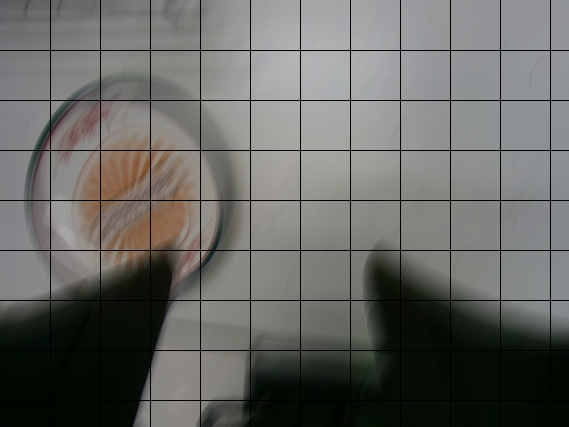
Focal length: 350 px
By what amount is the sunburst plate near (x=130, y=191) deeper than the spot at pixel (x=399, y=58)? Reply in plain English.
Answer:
39 millimeters.
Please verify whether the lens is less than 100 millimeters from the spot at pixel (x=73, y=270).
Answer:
No
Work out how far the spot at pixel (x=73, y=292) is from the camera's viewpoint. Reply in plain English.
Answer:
Somewhere near 97 millimeters.
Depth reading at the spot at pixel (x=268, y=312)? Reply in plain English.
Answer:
Its depth is about 296 millimeters.
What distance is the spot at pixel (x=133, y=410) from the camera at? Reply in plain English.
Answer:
The spot at pixel (x=133, y=410) sits about 109 millimeters away.
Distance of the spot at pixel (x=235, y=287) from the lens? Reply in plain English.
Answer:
It's roughly 298 millimeters from the lens.
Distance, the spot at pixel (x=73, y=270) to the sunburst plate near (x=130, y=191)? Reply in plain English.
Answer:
roughly 89 millimeters
